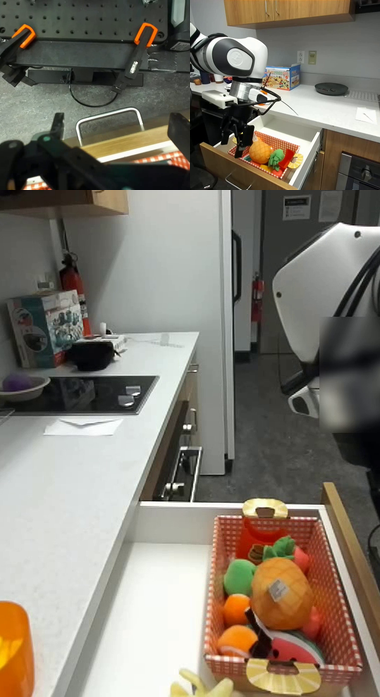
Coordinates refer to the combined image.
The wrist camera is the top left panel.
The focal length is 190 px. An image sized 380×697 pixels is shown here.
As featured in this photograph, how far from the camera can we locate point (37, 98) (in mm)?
1084

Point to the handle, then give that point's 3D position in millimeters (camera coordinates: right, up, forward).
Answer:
(106, 115), at (18, -34, 328)

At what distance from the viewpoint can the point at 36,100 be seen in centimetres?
108.3

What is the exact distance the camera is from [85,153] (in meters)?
0.094

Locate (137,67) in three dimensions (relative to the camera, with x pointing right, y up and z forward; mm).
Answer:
(64, 42, 303)

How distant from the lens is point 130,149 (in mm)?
258

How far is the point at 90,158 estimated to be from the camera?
0.091m

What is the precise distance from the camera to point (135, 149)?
0.259m

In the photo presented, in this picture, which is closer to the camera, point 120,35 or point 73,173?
point 73,173

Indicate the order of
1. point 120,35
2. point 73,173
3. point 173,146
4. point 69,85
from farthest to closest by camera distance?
point 69,85 → point 120,35 → point 173,146 → point 73,173

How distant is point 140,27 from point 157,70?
79mm

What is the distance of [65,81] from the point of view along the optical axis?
1.014 metres

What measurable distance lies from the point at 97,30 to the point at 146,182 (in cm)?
29.6

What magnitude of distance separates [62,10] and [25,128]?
0.872 metres

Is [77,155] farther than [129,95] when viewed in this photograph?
No

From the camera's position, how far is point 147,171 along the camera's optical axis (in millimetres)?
94

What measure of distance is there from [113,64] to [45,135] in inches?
9.91

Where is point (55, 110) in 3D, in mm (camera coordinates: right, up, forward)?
(-225, -88, 1080)
